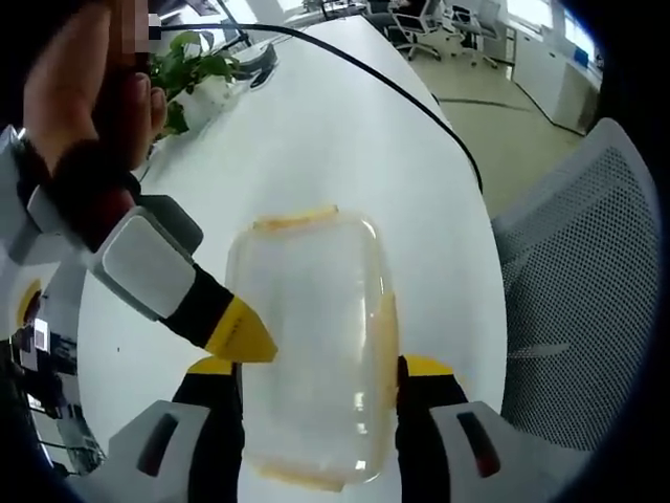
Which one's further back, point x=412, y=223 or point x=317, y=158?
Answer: point x=317, y=158
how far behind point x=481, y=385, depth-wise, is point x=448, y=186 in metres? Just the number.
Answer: 0.074
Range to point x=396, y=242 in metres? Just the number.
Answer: 0.197
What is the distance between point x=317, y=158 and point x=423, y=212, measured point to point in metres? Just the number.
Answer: 0.148
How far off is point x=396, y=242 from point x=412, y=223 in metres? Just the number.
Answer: 0.026
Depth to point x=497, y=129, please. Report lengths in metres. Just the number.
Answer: 1.046
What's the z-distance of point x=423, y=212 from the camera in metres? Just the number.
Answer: 0.200
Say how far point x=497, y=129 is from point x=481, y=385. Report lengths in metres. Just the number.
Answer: 1.728
